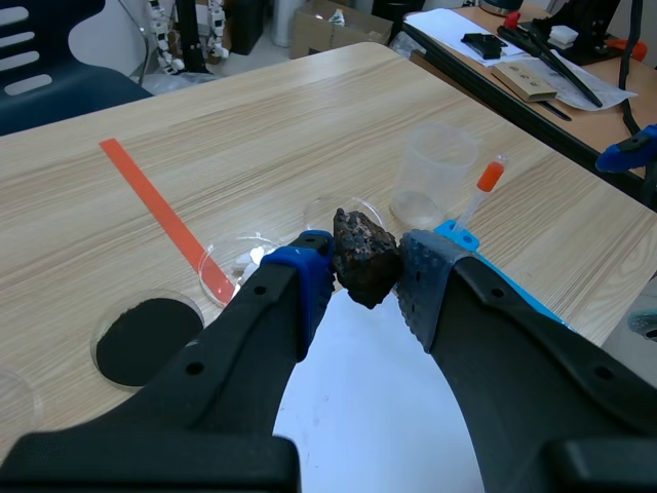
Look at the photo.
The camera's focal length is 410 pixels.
* **farther of the point at [353, 451] and the dark rock:** the point at [353, 451]
